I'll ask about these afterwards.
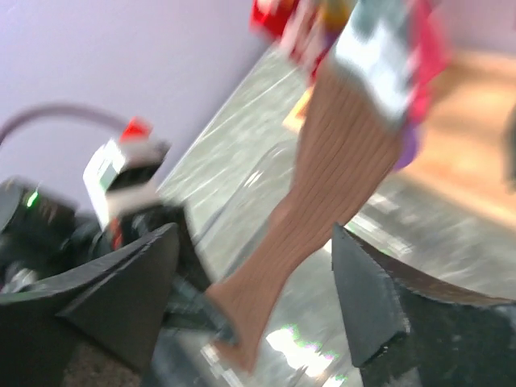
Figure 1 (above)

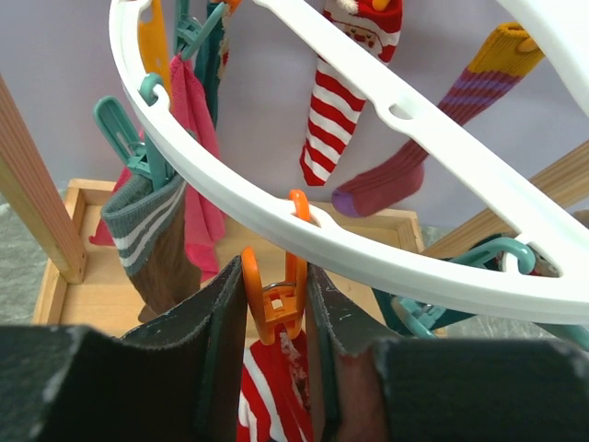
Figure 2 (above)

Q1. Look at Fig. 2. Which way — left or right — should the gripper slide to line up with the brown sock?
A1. left

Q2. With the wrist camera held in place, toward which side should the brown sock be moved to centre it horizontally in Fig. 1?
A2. left

